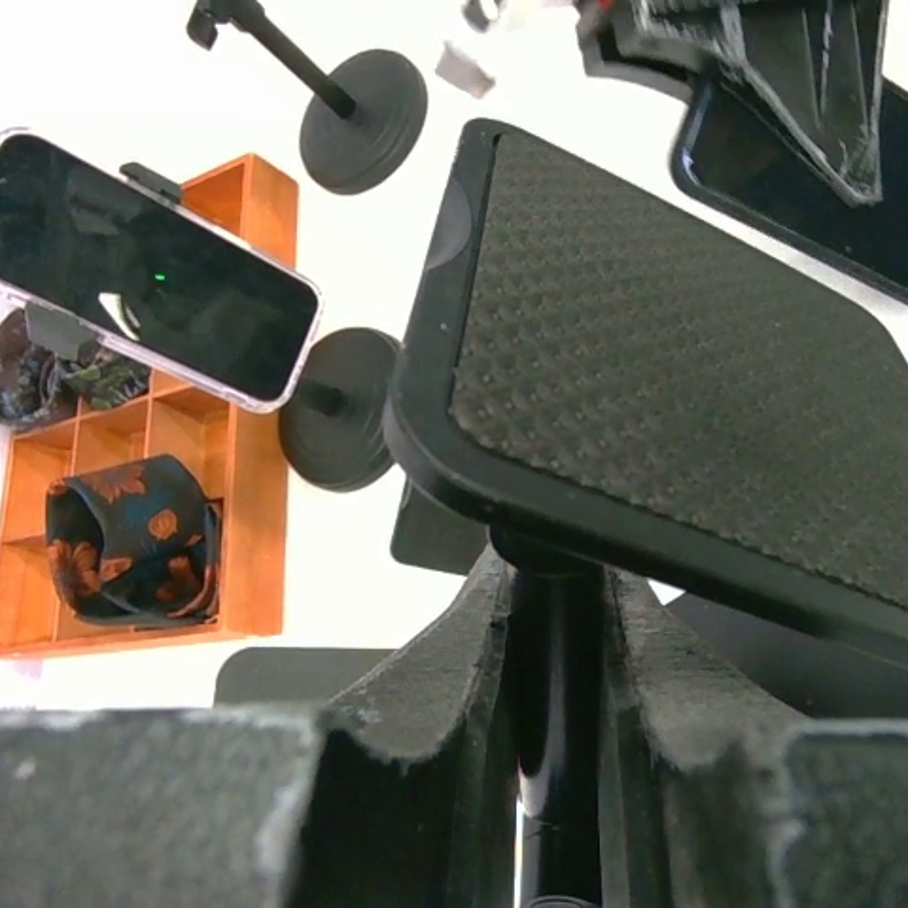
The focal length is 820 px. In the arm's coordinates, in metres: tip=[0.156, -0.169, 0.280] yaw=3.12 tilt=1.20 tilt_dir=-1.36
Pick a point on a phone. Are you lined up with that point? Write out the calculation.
Phone: at (53, 231)
Spot straight below the gripper: (855, 625)
Error right in the image: about -0.267 m
Error up in the image: about 0.160 m
Image right, in the arm's axes = (cos(yaw), sin(yaw)) = (cos(3.12), sin(3.12)) = (-1.000, 0.022)
Image up, in the arm's axes = (-sin(yaw), cos(yaw)) = (-0.022, -1.000)
Move = error right * image right + error up * image up = -0.267 * (-1.000, 0.022) + 0.160 * (-0.022, -1.000) = (0.263, -0.166) m
New position = tip + move = (0.156, -0.169) + (0.263, -0.166) = (0.419, -0.335) m
Distance to move = sqrt(0.263^2 + (-0.166)^2) = 0.311 m
Lined up (within 0.02 m)? 0.311 >= 0.02, so no
